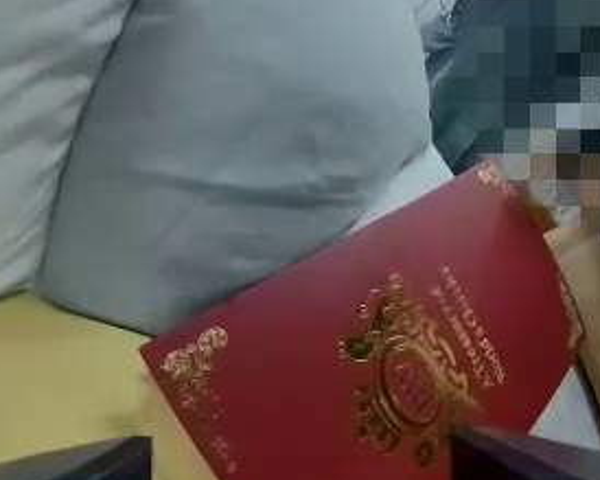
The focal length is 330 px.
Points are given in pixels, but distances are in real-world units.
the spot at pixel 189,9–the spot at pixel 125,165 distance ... 3 inches
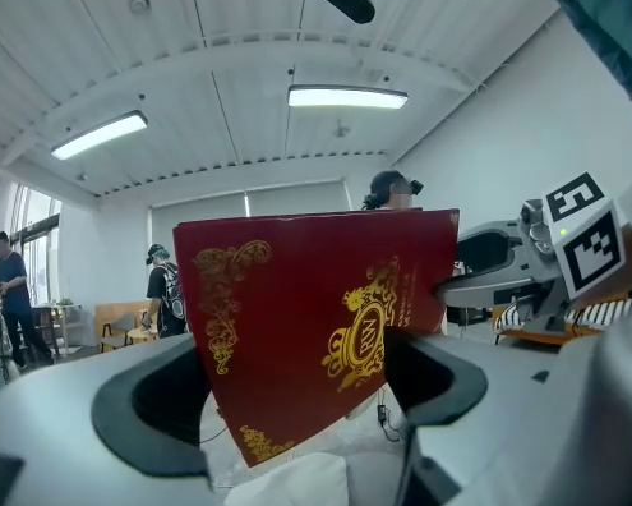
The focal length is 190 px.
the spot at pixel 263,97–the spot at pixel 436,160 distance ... 97 inches
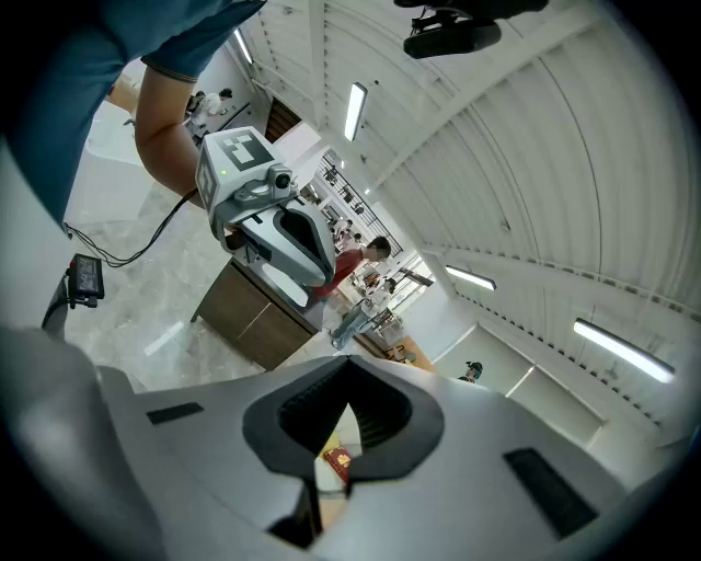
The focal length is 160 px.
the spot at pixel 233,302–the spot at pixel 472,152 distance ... 98 inches
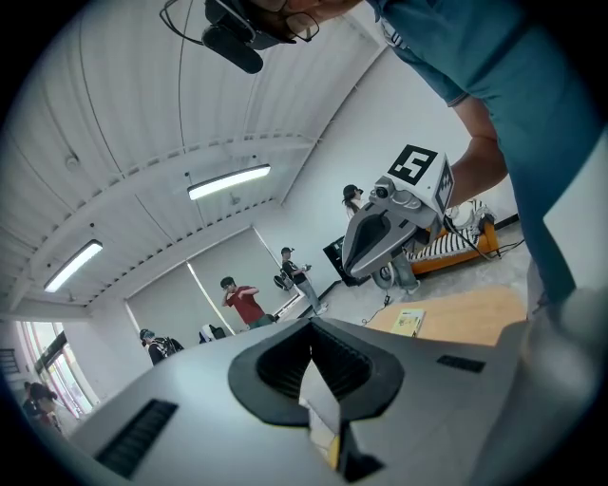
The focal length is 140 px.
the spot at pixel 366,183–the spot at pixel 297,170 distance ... 55 inches
